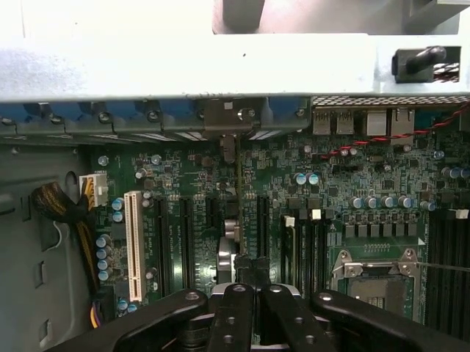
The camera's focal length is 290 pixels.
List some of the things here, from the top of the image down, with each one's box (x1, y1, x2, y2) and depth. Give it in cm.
green motherboard: [91, 127, 470, 323], 23.7 cm
blue capacitor: [307, 173, 319, 186], 22.6 cm
blue capacitor: [294, 173, 307, 186], 22.6 cm
white power connector: [79, 174, 109, 208], 21.1 cm
black cable bundle: [32, 182, 99, 295], 16.2 cm
white PCI slot: [124, 191, 146, 302], 22.0 cm
black memory slot: [257, 196, 270, 257], 22.8 cm
black memory slot: [206, 196, 220, 228], 22.5 cm
black memory slot: [180, 197, 195, 288], 23.5 cm
black memory slot: [154, 197, 173, 296], 22.8 cm
blue capacitor: [112, 197, 124, 211], 22.4 cm
blue capacitor: [112, 211, 123, 222], 22.5 cm
black memory slot: [314, 221, 330, 290], 23.4 cm
black memory slot: [304, 221, 317, 301], 23.2 cm
blue capacitor: [95, 234, 111, 248], 22.7 cm
blue capacitor: [96, 246, 111, 260], 22.8 cm
blue capacitor: [97, 257, 111, 271], 22.8 cm
blue capacitor: [98, 268, 112, 281], 22.8 cm
blue capacitor: [117, 299, 129, 311], 23.1 cm

